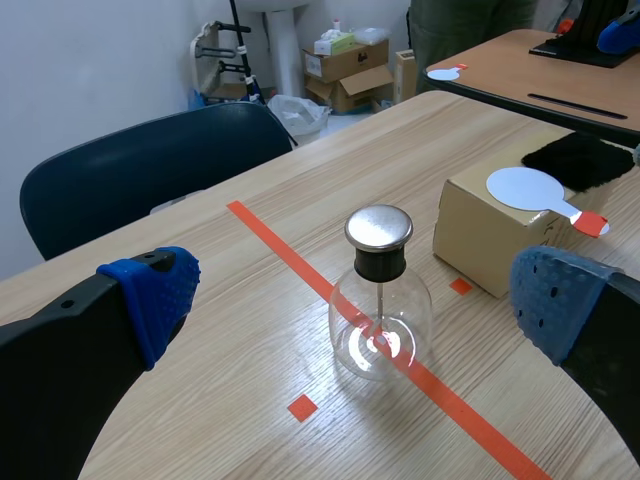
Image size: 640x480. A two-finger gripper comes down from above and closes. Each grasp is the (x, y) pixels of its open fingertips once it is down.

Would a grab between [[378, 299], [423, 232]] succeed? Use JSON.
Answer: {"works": true}

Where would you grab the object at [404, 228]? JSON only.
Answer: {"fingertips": [[332, 266], [425, 248]]}

